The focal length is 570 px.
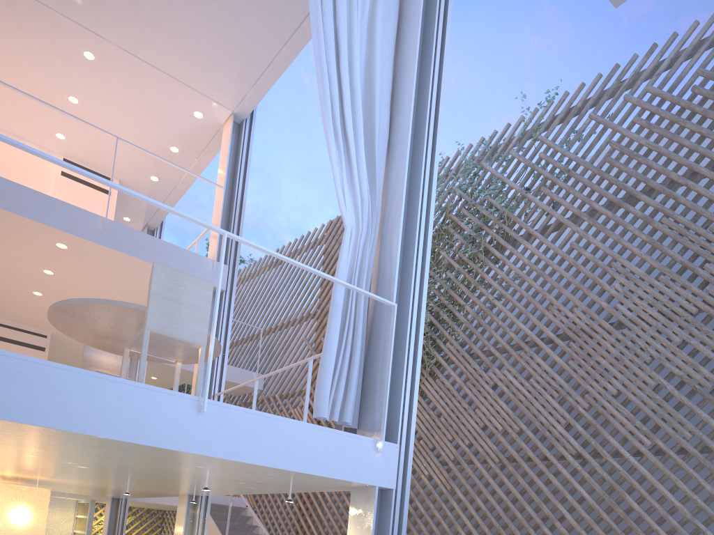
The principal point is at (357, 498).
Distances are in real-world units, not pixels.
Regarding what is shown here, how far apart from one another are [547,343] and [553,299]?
0.88ft

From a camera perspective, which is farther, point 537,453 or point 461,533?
point 537,453

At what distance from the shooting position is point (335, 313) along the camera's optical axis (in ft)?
6.71

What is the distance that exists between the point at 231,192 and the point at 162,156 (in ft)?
2.97

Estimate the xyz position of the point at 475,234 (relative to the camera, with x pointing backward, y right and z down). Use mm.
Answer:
(-4110, 847, -1890)

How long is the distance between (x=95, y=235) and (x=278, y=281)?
3168 millimetres

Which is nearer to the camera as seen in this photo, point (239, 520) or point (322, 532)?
point (322, 532)

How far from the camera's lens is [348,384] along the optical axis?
82.1 inches

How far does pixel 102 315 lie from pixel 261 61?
2.34 meters

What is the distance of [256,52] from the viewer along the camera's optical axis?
10.7 ft

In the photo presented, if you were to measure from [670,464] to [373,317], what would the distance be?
3.01 meters

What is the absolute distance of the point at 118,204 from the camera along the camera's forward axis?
16.2ft

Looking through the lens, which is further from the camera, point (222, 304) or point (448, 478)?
point (448, 478)

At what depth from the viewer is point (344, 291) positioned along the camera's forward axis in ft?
6.93

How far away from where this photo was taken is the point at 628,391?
322 centimetres

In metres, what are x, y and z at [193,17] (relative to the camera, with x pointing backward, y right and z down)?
(-3.07, -0.87, -2.57)

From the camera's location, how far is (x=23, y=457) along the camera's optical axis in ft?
7.23

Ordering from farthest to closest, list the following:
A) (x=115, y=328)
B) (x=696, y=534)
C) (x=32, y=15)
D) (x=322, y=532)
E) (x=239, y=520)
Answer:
(x=239, y=520) → (x=322, y=532) → (x=32, y=15) → (x=696, y=534) → (x=115, y=328)

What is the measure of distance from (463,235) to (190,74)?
2.12m

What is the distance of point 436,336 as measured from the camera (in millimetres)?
4332

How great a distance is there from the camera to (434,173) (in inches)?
87.2

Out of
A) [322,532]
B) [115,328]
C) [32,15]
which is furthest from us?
[322,532]

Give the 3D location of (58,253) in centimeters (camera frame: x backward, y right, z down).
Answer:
(-338, -176, -144)
